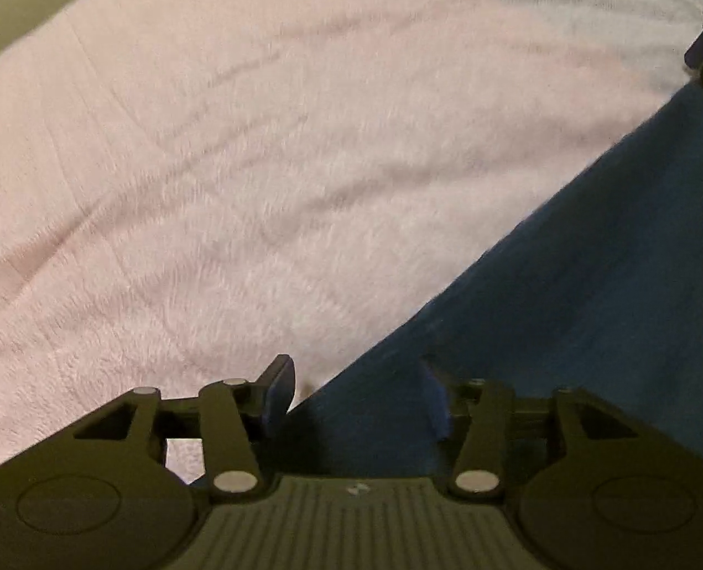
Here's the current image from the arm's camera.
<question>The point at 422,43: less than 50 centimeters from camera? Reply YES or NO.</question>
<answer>YES.</answer>
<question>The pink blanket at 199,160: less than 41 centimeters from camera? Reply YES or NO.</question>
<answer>YES.</answer>
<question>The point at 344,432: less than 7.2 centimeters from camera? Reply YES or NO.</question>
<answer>NO.</answer>
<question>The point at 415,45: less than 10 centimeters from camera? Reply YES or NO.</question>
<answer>NO.</answer>
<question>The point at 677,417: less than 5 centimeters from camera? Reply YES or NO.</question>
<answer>NO.</answer>
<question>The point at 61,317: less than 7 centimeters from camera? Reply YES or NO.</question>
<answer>NO.</answer>
